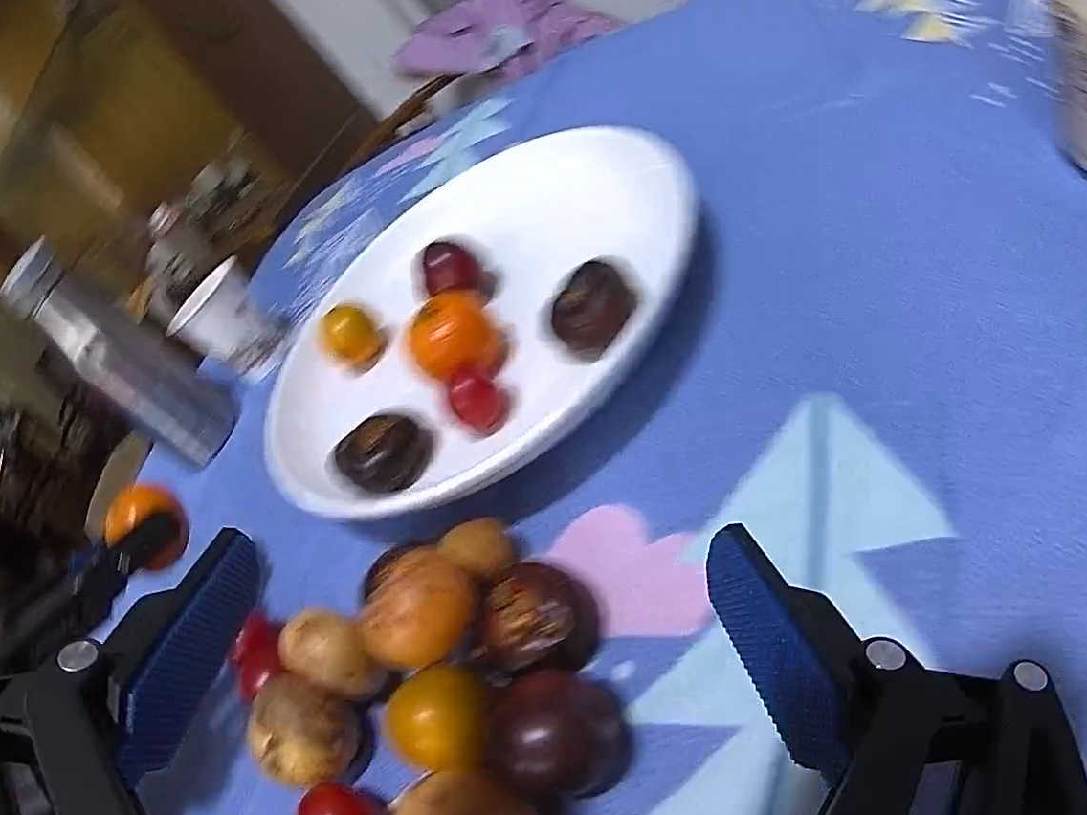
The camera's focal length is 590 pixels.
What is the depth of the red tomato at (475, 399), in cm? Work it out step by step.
True size ≈ 2.8 cm
Opposite edges: (452, 376), (500, 425)
Size in pixels = √((500 − 452)² + (425 − 376)²) = 69 px
Depth = focal length × true size / size in pixels = 590 × 2.8 / 69 = 23.9 cm
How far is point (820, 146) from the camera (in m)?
0.249
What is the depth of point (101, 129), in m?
1.228
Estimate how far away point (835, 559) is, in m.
0.143
